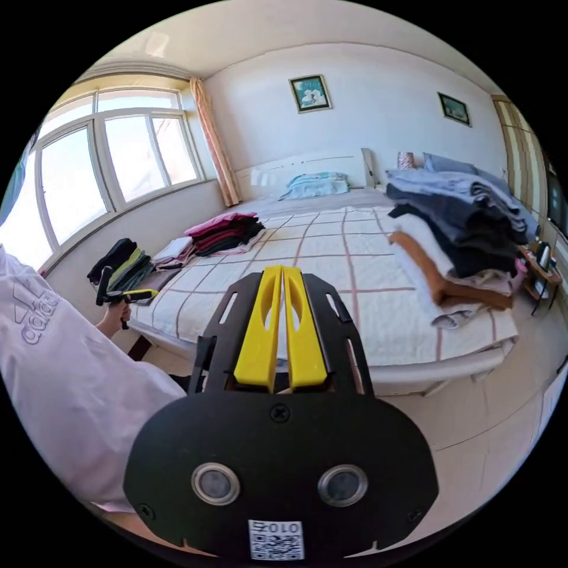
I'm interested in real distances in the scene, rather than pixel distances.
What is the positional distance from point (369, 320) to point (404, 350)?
0.342 ft

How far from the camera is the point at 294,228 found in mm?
878

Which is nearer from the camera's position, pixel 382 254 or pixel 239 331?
pixel 239 331

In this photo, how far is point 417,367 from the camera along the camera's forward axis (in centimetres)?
28.0

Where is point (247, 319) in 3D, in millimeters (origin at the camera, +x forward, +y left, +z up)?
(82, 18, -14)

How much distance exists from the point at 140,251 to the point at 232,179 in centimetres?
188.2

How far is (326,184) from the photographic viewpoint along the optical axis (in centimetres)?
161.6

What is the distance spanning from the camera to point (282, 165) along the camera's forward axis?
1971 millimetres

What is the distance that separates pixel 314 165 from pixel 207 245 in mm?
1958

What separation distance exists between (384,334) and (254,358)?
0.335 m

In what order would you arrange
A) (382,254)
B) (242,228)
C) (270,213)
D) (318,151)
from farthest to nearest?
(318,151), (270,213), (242,228), (382,254)

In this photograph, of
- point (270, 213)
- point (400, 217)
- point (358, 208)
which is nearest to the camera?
point (400, 217)

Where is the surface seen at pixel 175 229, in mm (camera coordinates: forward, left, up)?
(1518, 1188, 667)

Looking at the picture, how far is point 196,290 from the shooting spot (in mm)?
597

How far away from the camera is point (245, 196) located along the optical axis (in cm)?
238.5

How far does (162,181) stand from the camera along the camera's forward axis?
1.427 metres

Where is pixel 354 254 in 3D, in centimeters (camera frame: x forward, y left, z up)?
(54.2, -24.5, 12.7)

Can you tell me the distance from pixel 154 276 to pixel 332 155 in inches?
93.15

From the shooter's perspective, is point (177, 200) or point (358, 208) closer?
point (358, 208)

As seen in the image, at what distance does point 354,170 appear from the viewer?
170.3 centimetres

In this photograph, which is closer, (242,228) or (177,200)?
(242,228)

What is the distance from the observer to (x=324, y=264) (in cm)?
53.2

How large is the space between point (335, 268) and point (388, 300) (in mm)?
196
